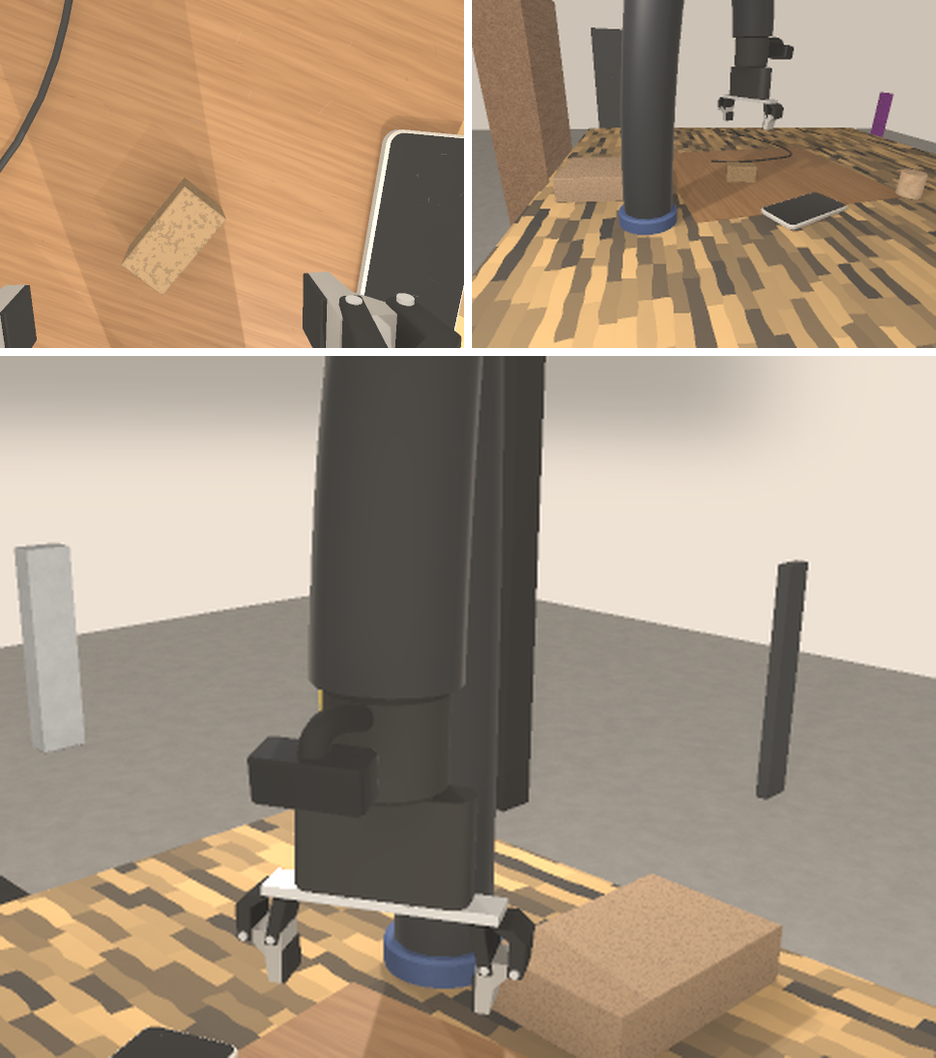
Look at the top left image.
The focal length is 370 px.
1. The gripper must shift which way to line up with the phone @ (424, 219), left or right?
The lateral correction needed for the phone @ (424, 219) is to the right.
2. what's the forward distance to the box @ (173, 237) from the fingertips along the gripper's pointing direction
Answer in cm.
The axial distance from the jaws to the box @ (173, 237) is 8.6 cm.
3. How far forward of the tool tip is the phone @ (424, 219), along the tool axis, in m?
The axial distance from the jaws to the phone @ (424, 219) is 0.114 m.
